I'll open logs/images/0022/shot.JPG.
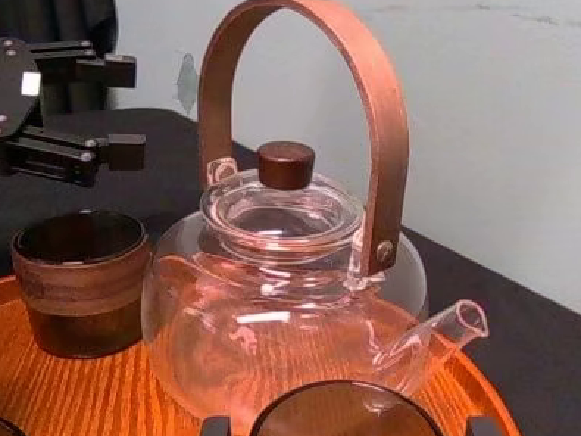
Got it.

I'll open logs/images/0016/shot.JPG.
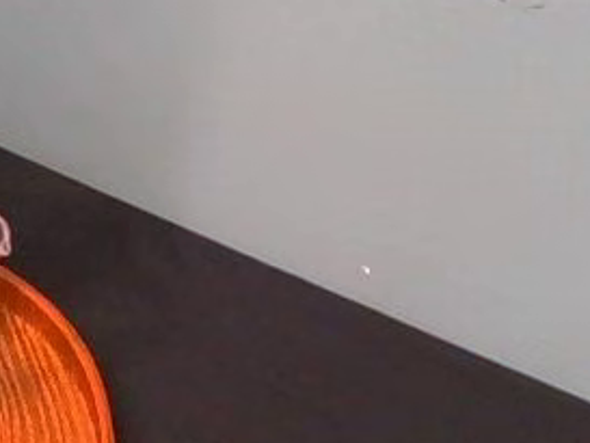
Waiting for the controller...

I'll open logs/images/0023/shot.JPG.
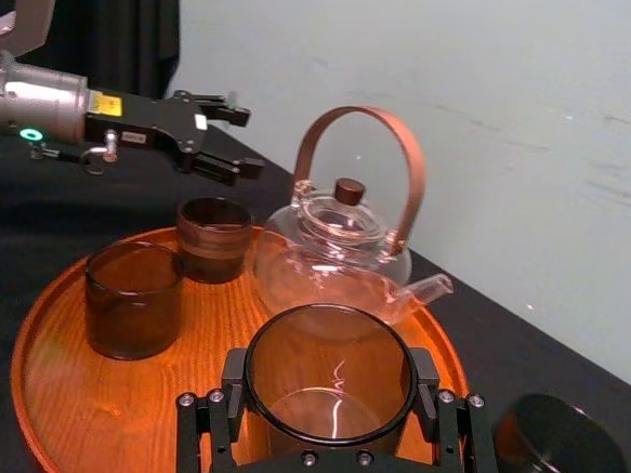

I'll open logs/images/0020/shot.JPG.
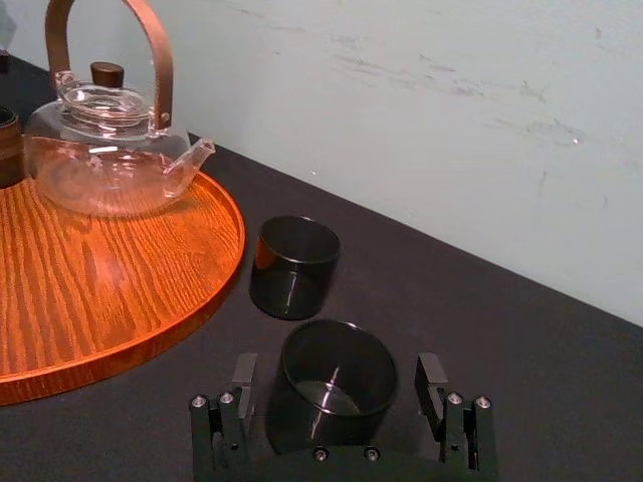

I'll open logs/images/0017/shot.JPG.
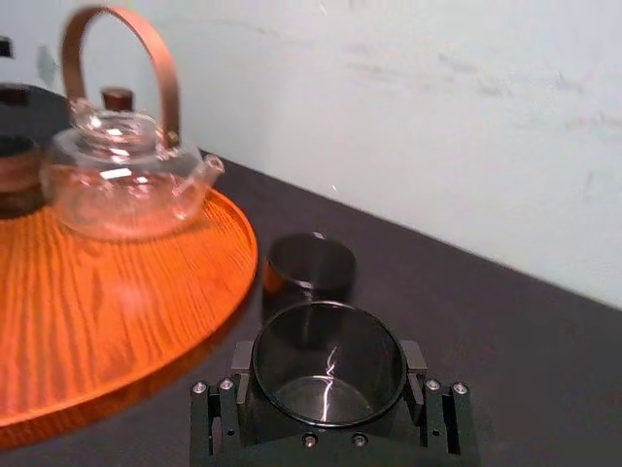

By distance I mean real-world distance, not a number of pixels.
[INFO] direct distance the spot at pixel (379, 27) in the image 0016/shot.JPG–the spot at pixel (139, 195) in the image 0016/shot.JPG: 0.174 m
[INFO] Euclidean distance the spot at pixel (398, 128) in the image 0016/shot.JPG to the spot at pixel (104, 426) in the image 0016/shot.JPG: 0.185 m
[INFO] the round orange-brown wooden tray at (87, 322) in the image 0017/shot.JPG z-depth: 0.266 m
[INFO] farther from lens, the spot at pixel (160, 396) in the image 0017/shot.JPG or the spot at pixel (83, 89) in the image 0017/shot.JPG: the spot at pixel (83, 89) in the image 0017/shot.JPG
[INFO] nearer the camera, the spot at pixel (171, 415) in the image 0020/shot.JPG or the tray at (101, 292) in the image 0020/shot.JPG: the spot at pixel (171, 415) in the image 0020/shot.JPG
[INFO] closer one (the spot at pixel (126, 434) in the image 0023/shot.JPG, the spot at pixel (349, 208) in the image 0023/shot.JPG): the spot at pixel (126, 434) in the image 0023/shot.JPG
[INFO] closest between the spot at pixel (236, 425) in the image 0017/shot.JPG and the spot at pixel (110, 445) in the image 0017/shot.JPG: the spot at pixel (236, 425) in the image 0017/shot.JPG
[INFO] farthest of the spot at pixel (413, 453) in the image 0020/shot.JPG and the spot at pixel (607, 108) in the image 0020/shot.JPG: the spot at pixel (607, 108) in the image 0020/shot.JPG
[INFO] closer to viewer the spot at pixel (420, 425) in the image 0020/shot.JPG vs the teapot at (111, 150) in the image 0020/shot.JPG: the spot at pixel (420, 425) in the image 0020/shot.JPG
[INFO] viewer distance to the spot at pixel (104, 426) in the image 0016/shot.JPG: 0.275 m
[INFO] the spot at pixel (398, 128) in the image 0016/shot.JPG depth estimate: 0.380 m
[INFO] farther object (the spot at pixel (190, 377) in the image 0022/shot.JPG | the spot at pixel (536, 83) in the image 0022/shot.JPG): the spot at pixel (536, 83) in the image 0022/shot.JPG
